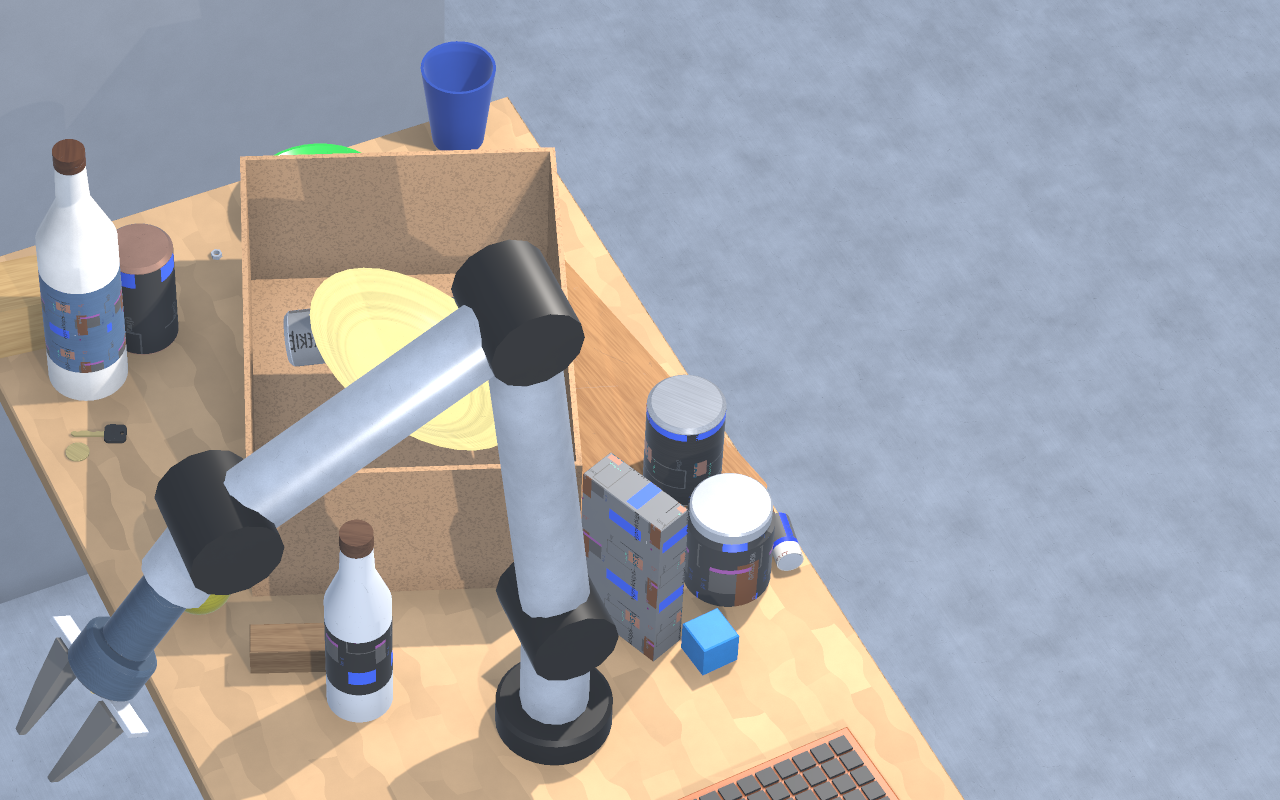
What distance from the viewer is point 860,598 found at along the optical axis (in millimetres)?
5002

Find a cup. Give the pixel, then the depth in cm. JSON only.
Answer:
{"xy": [458, 93], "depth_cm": 431.1}

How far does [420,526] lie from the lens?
3.950 metres

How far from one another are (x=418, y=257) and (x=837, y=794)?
29.19 inches

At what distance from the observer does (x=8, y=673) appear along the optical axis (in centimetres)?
488.8

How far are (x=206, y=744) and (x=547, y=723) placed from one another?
306 mm

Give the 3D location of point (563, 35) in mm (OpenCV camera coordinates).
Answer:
(-98, -468, 5599)

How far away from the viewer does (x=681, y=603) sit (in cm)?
394.9

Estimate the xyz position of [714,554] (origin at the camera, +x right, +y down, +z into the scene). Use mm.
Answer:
(68, 140, 3959)

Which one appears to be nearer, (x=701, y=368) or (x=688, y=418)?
(x=688, y=418)

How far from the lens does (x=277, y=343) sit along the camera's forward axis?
4.211 m

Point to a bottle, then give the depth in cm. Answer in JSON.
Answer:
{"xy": [80, 285], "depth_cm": 403.8}

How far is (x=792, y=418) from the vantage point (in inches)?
203.94

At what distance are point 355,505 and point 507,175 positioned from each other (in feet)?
1.396

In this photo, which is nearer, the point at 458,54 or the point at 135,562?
the point at 135,562

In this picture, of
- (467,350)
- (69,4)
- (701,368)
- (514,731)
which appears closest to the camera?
(467,350)

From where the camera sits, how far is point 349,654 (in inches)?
151.32

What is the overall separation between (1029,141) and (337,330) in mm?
1709

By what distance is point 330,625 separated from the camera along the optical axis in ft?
12.564
